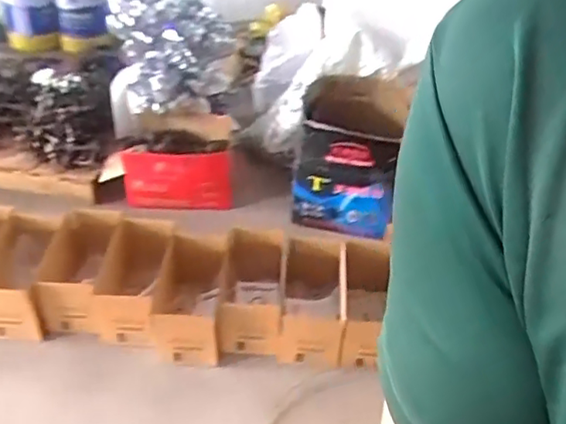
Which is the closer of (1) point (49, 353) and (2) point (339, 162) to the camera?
(1) point (49, 353)

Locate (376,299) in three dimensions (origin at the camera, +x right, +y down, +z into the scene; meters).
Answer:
(0.293, 0.276, 1.849)

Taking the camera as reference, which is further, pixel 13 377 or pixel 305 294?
pixel 305 294

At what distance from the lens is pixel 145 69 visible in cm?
229.3

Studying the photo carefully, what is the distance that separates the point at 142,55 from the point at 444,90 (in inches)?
85.90

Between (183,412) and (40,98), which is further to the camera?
(40,98)

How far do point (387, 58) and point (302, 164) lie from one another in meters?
0.57

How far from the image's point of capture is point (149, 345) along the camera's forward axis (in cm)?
174.9

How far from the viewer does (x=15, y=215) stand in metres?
1.86

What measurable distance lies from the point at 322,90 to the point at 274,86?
1.573ft

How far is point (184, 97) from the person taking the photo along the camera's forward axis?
236.9 cm

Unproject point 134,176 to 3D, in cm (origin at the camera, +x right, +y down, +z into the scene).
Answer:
(-55.8, -13.2, 220.8)

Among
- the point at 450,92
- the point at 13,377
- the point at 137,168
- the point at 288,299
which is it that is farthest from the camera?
the point at 137,168

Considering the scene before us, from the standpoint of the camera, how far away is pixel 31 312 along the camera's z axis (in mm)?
1691

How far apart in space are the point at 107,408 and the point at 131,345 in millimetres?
208

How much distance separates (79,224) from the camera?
1954 mm

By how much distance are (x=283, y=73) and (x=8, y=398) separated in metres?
1.58

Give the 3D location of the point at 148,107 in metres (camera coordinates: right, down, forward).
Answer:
(-0.555, -0.431, 2.422)

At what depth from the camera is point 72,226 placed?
6.399ft

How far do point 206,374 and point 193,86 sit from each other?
1.20m

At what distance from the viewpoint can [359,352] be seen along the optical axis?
5.538 ft

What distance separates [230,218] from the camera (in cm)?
222.9

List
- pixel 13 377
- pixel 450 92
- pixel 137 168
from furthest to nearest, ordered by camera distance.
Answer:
1. pixel 137 168
2. pixel 13 377
3. pixel 450 92
